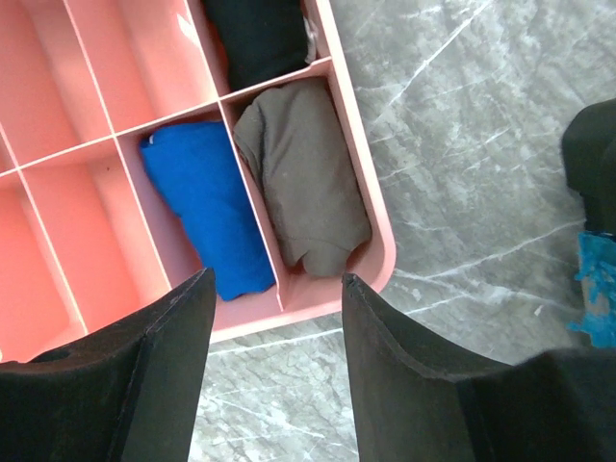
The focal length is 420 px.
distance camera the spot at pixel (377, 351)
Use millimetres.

The depth of the spot at pixel (377, 351) is 83 mm.

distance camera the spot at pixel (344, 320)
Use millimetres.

The depth of the spot at pixel (344, 320) is 138 mm.

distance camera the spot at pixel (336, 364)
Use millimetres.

The depth of the spot at pixel (336, 364) is 310 mm.

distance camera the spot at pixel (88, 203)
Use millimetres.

The depth of the spot at pixel (88, 203) is 277 mm.

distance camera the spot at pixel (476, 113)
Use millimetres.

The depth of the spot at pixel (476, 113) is 269 mm.

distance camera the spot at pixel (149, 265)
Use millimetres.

The depth of the spot at pixel (149, 265) is 301 mm.

